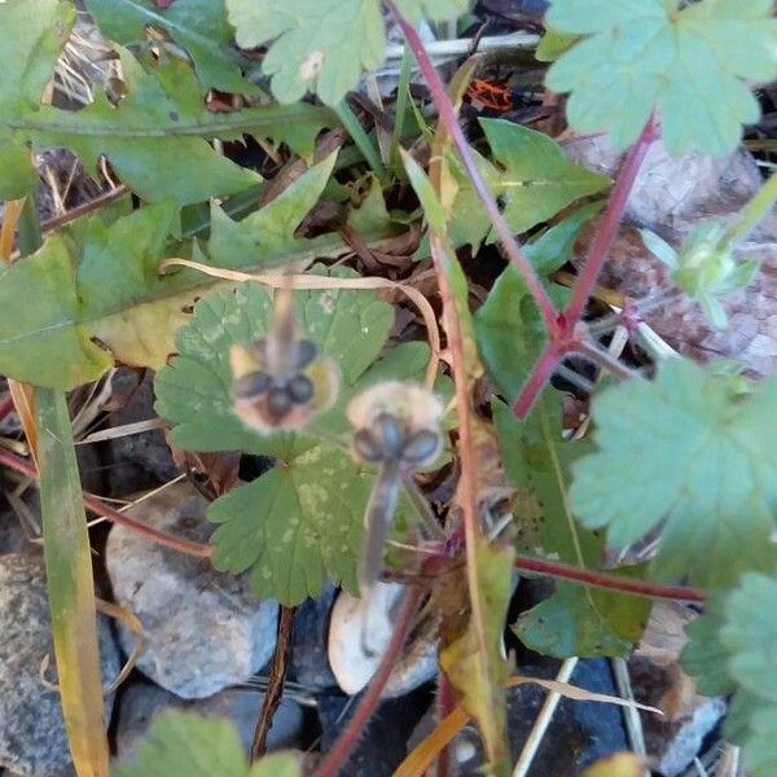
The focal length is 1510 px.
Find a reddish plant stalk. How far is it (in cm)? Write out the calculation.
Pixel: (588, 273)
Opposite edges: (523, 416), (653, 115)
Size in pixels = √((653 − 523)² + (416 − 115)²) = 328 px
Physical size ≈ 3.7 cm
Distance = focal length × physical size ÷ size in pixels = 1510 × 3.7 ÷ 328 = 17.0 cm
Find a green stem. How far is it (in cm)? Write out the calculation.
Pixel: (70, 565)
Opposite edges: (29, 197), (91, 772)
Size in pixels = √((91 − 29)² + (772 − 197)²) = 578 px
Physical size ≈ 7.3 cm
Distance = focal length × physical size ÷ size in pixels = 1510 × 7.3 ÷ 578 = 19.1 cm
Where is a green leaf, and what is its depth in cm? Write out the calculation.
Pixel: (308, 469)
Opposite edges: (262, 288), (290, 604)
Size in pixels = √((290 − 262)² + (604 − 288)²) = 317 px
Physical size ≈ 3.8 cm
Distance = focal length × physical size ÷ size in pixels = 1510 × 3.8 ÷ 317 = 18.1 cm
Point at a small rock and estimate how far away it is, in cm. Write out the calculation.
Pixel: (188, 601)
Opposite edges: (136, 505), (229, 684)
Size in pixels = √((229 − 136)² + (684 − 505)²) = 202 px
Physical size ≈ 2.7 cm
Distance = focal length × physical size ÷ size in pixels = 1510 × 2.7 ÷ 202 = 20.2 cm
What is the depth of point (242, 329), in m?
0.184
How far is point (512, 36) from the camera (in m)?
0.207
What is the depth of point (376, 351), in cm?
18.2
